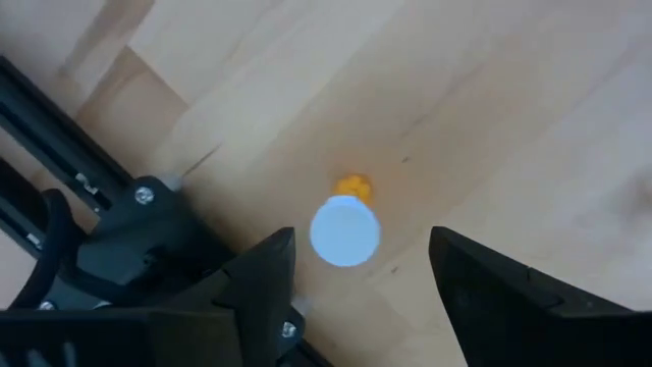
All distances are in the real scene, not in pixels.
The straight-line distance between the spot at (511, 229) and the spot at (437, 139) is 67mm.
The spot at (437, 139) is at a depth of 174mm.
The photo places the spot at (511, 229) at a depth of 183mm.
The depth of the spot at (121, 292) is 163mm.
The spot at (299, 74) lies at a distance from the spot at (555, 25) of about 125mm.
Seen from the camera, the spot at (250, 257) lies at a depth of 81mm.
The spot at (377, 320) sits 209mm from the camera.
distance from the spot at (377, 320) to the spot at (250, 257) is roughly 153mm
